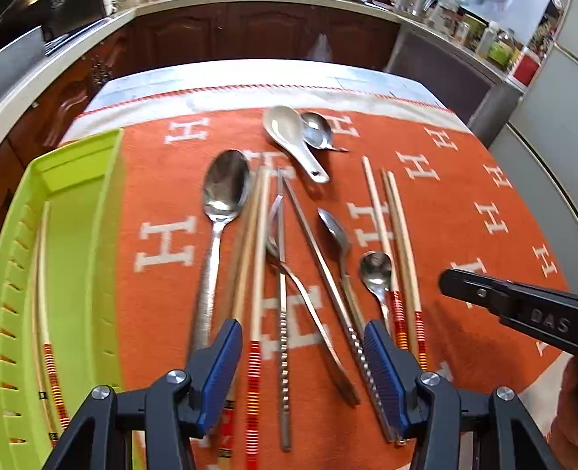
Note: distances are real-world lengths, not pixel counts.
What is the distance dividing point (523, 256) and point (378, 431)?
0.884 ft

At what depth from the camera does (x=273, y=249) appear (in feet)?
0.636

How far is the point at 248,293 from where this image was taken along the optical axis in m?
0.175

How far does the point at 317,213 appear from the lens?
22.3cm

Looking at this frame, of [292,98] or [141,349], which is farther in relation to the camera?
[292,98]

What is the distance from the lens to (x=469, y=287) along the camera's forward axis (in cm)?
13.9

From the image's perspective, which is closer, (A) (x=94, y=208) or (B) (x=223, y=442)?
(B) (x=223, y=442)

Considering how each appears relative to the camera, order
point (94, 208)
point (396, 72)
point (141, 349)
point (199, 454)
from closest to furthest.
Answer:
point (199, 454) < point (141, 349) < point (94, 208) < point (396, 72)

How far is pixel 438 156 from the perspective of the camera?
309 mm

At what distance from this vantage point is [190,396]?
68 mm

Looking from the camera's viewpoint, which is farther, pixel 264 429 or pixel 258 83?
pixel 258 83

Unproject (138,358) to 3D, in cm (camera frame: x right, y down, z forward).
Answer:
(-9.8, 7.7, 14.1)

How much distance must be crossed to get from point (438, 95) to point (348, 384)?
1016mm

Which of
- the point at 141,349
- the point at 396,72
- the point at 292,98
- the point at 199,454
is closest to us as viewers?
the point at 199,454

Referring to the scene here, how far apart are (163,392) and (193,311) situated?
10.3 centimetres

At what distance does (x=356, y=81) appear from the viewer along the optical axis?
417 millimetres

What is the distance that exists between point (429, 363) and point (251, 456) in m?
0.136

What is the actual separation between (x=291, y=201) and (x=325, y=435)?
0.586 ft

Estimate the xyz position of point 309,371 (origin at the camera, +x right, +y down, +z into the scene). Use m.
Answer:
(0.012, 0.084, 0.151)

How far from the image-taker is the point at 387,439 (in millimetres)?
126

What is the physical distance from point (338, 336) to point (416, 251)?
0.105m

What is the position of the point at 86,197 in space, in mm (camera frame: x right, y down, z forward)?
(-195, -41, 205)

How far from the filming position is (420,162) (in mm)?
291
